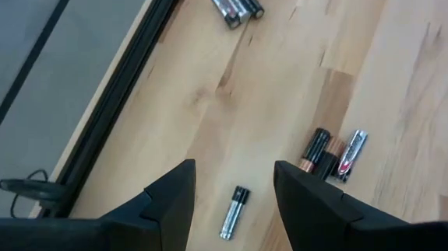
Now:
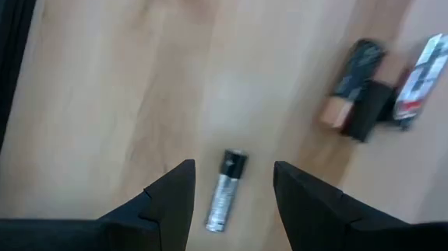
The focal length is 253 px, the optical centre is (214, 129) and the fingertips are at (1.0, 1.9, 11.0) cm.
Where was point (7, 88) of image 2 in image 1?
[105, 137]
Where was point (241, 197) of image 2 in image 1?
[245, 216]
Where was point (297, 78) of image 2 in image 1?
[283, 147]
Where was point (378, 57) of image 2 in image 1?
[328, 138]
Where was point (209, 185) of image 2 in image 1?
[225, 207]
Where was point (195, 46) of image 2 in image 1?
[224, 123]
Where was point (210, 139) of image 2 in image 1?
[228, 179]
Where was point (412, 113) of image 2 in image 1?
[346, 171]
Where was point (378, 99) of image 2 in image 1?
[328, 162]
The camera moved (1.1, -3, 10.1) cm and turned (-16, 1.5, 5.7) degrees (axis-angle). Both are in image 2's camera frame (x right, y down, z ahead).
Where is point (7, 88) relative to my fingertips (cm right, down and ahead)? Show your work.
Same point in image 1: (105, 137)
Lens distortion: small
Without the rotation = (105, 137) rotated by (16, -1.5, -5.7) degrees = (92, 77)
Shift in x = 92 - 7 = 85 px
Pixels from centre = 92 - 214 = -122 px
Depth = (focal length · move right - pixels from centre · move ahead) / shift = (253 · 1.1 - (-122) · 10.1) / 85 = (278.3 - (-1232.2)) / 85 = 1510.5 / 85 = 17.8 cm
Right of the camera ≈ -14.8 cm
Down from the camera ≈ -2.9 cm
Offset = (right, down, depth) - fingertips = (-14.8, -2.9, 17.8) - (1.0, 1.9, 11.0) = (-15.8, -4.8, 6.8) cm
Is that point where the fingertips would close? no
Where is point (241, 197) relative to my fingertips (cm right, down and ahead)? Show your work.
Same point in image 1: (245, 216)
Lens distortion: small
Without the rotation = (245, 216) rotated by (16, -1.5, -5.7) degrees = (241, 139)
Shift in y = 139 - 197 = -58 px
Pixels from centre = 139 - 129 = 10 px
Depth = (focal length · move down - pixels from centre · move ahead) / shift = (253 · (-3) - 10 · 10.1) / (-58) = (-759 - 101) / (-58) = -860 / (-58) = 14.8 cm
Right of the camera = (x - centre x) · depth / focal length = (241 - 214) · 14.8 / 253 = 1.6 cm
Down from the camera = (y - centre y) · depth / focal length = (197 - 129) · 14.8 / 253 = 4.0 cm
Offset = (right, down, depth) - fingertips = (1.6, 4.0, 14.8) - (1.0, 1.9, 11.0) = (0.6, 2.1, 3.8) cm
Is that point where the fingertips would close? no
